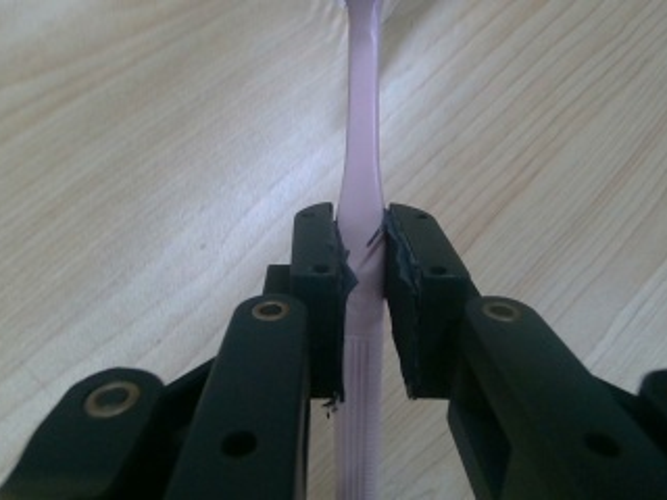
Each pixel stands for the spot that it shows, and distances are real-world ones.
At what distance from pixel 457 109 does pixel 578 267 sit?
0.087 m

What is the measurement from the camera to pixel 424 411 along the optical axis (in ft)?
0.586

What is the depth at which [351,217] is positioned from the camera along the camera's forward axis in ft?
0.316

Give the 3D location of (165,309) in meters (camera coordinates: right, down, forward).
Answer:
(-0.065, 0.023, 0.174)

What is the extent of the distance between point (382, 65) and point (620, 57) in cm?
11.7

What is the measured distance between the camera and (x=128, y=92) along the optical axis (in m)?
0.186

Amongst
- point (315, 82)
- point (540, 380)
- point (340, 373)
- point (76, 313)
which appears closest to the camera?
point (540, 380)

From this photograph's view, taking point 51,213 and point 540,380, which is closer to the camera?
point 540,380

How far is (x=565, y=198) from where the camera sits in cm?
20.1

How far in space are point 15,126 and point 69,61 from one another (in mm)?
34

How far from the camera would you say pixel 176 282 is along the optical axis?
176mm

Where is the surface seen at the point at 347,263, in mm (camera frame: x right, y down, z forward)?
(3, 3, 97)

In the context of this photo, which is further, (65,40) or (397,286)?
(65,40)

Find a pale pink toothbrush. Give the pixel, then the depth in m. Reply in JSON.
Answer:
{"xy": [363, 176], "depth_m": 0.095}

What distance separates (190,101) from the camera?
18.8cm

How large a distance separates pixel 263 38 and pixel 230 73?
22 mm

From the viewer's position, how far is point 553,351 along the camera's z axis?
0.068 meters

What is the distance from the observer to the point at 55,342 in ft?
0.550
